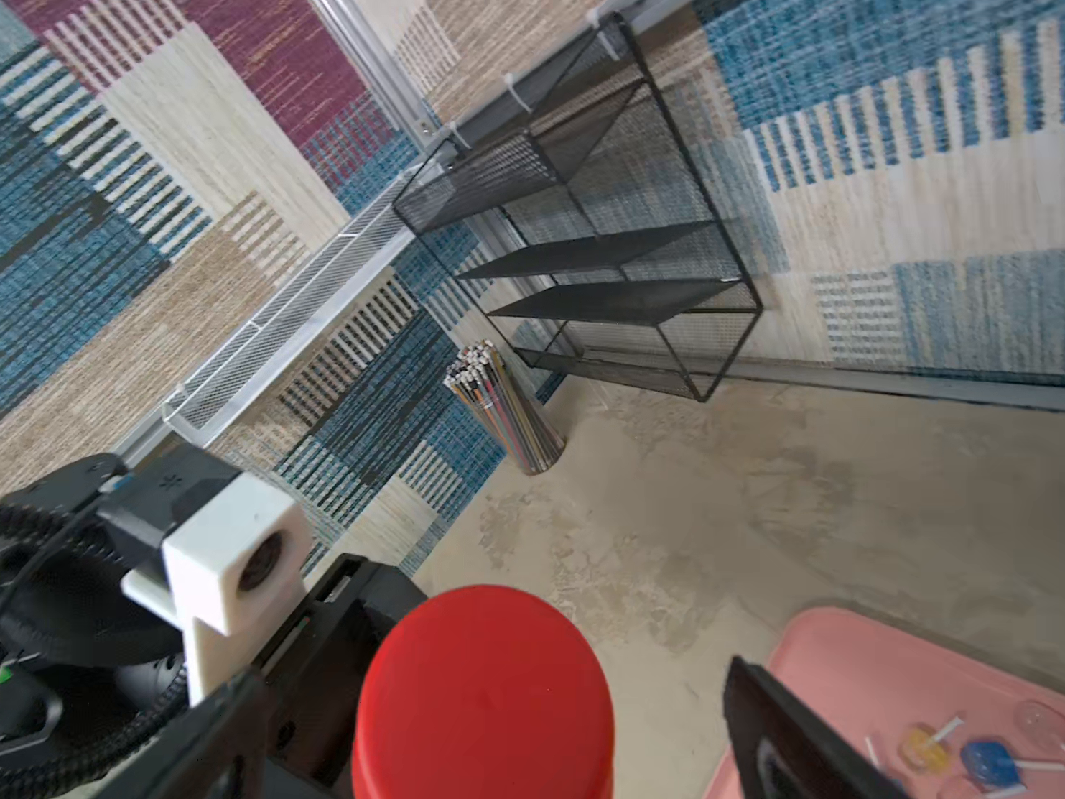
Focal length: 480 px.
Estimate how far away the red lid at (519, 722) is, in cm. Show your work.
Physical span ≈ 6.0 cm
Opposite edges: (357, 722), (612, 722)
Span in the image = 612 − 357 = 255 px
Distance from the camera = focal length × physical span / span in the image = 480 × 6.0 / 255 = 11.3 cm
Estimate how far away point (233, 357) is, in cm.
57.0
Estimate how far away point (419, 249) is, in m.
0.751
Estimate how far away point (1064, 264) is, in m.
0.344
